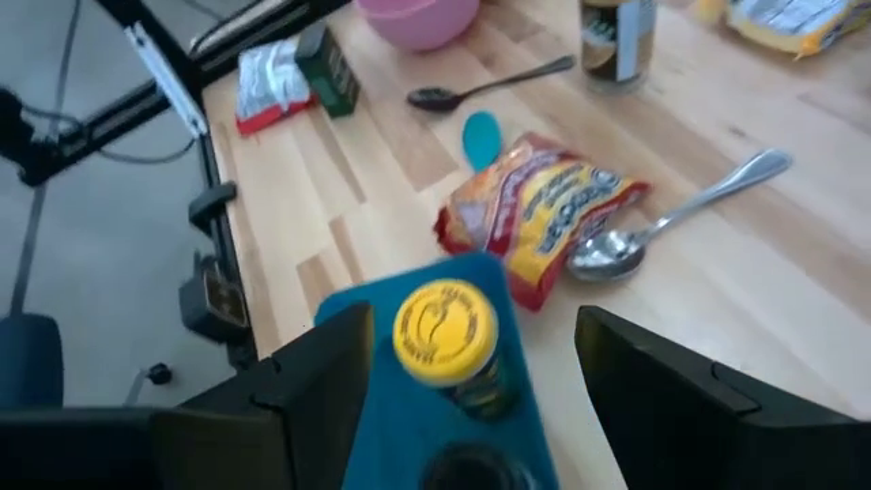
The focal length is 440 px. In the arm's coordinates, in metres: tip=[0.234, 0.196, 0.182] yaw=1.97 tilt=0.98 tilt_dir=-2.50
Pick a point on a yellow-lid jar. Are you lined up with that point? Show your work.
Yellow-lid jar: at (445, 335)
Where the gripper would land, going straight down: (561, 449)
Gap right in the image ~ -0.036 m
Gap up in the image ~ 0.033 m
Image right, in the arm's axes = (cos(yaw), sin(yaw)) = (cos(1.97), sin(1.97)) = (-0.389, 0.921)
Image up, in the arm's axes = (-sin(yaw), cos(yaw)) = (-0.921, -0.389)
Move = gap right * image right + gap up * image up = -0.036 * (-0.389, 0.921) + 0.033 * (-0.921, -0.389) = (-0.016, -0.046) m
Goal = tip + move = (0.234, 0.196) + (-0.016, -0.046) = (0.218, 0.150) m
Length of the move = sqrt((-0.016)**2 + (-0.046)**2) = 0.049 m
Lined up (within 0.02 m)? 0.049 >= 0.02, so no
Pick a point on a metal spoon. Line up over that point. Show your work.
Metal spoon: at (675, 215)
Where the gripper would land, going straight down: (561, 449)
Gap right in the image ~ 0.103 m
Gap up in the image ~ 0.151 m
Image right, in the arm's axes = (cos(yaw), sin(yaw)) = (cos(1.97), sin(1.97)) = (-0.389, 0.921)
Image up, in the arm's axes = (-sin(yaw), cos(yaw)) = (-0.921, -0.389)
Move = gap right * image right + gap up * image up = 0.103 * (-0.389, 0.921) + 0.151 * (-0.921, -0.389) = (-0.179, 0.036) m
Goal = tip + move = (0.234, 0.196) + (-0.179, 0.036) = (0.055, 0.232) m
Length of the move = sqrt((-0.179)**2 + 0.036**2) = 0.183 m
Lined up to begin with (within 0.02 m)? 0.183 >= 0.02, so no
